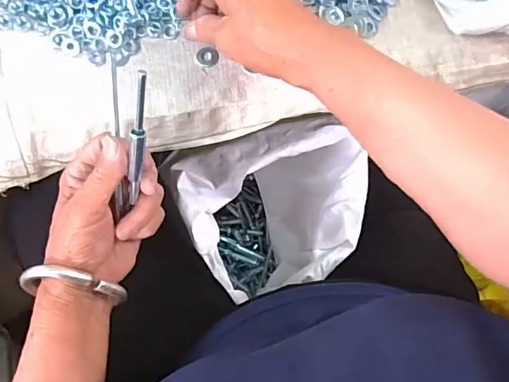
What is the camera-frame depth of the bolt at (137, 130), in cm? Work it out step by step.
Edges: (140, 70), (135, 204)
True span across the view ≈ 9.7 cm
Span in pixels = sqrt((140 - 135)^2 + (204 - 70)^2) = 134 px
Focal length ≈ 470 px
Distance = focal length * true span / span in pixels = 470 * 9.7 / 134 = 34.0 cm
